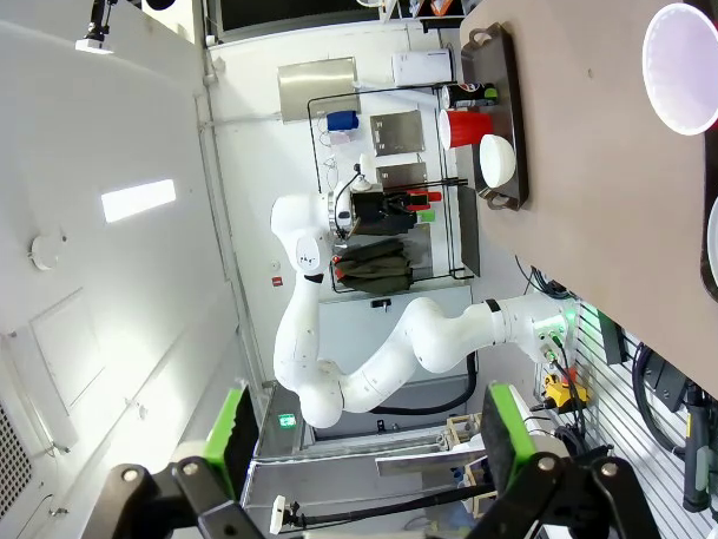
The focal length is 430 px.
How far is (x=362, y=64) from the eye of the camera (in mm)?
3333

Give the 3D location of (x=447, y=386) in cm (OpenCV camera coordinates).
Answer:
(96.4, 126.8, 445.9)

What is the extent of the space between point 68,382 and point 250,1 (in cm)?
343.3

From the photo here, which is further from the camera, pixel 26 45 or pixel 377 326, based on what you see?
pixel 377 326

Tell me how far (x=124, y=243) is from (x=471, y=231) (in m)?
2.948

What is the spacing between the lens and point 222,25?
3.353 m

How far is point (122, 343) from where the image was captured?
2.080 meters

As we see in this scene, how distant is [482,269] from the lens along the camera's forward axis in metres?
3.637

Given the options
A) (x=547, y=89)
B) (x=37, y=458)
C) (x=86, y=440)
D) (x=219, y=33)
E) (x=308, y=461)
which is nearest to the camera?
(x=547, y=89)

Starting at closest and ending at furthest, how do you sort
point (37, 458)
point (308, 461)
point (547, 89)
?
point (547, 89) < point (37, 458) < point (308, 461)

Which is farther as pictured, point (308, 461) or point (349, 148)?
point (308, 461)

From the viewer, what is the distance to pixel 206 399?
10.127 feet

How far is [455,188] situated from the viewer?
12.393ft

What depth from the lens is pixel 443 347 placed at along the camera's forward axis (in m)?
0.950

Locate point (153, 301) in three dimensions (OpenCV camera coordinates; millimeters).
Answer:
(-1307, 200, 2499)

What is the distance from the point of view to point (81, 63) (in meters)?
1.784

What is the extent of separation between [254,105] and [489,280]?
2.537 metres

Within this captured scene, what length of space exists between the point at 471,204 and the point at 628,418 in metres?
3.269

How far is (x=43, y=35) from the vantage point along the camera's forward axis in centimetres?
141.8

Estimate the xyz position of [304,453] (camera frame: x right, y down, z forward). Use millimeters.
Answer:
(-573, 1944, 4203)

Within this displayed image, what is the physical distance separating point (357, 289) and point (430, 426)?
2.036 meters

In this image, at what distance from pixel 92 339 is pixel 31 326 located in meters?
0.461

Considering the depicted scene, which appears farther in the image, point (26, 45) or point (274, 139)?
point (274, 139)
